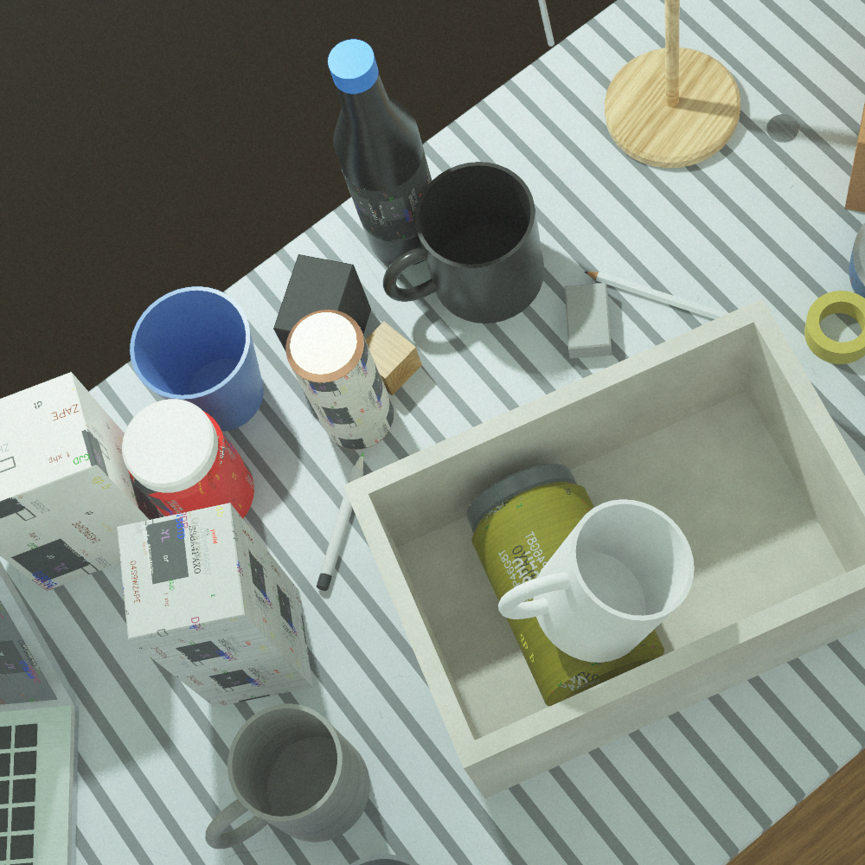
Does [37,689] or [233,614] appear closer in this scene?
[233,614]

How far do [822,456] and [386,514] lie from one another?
0.29m

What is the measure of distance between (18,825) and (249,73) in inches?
32.46

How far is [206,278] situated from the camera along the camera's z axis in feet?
6.05

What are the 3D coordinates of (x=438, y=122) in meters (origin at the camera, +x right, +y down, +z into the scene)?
(0.007, -0.371, 1.909)

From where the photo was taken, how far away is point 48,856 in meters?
1.08

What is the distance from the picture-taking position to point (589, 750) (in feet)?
3.50

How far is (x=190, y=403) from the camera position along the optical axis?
3.558 feet

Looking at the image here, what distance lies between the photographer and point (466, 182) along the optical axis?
3.821ft

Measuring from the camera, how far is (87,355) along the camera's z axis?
1.80 metres

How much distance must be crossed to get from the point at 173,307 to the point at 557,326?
0.928ft

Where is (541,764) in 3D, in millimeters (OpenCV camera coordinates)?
(72, 217, 1043)

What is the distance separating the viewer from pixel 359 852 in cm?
106.7

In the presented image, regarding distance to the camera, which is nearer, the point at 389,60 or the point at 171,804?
the point at 171,804

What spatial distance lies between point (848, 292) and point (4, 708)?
669 millimetres

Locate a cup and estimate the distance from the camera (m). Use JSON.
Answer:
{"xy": [200, 354], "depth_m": 1.199}

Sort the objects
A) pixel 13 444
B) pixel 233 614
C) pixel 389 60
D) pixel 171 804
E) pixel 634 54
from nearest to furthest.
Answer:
pixel 233 614 → pixel 13 444 → pixel 171 804 → pixel 634 54 → pixel 389 60

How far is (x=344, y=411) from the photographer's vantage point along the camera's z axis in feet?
3.61
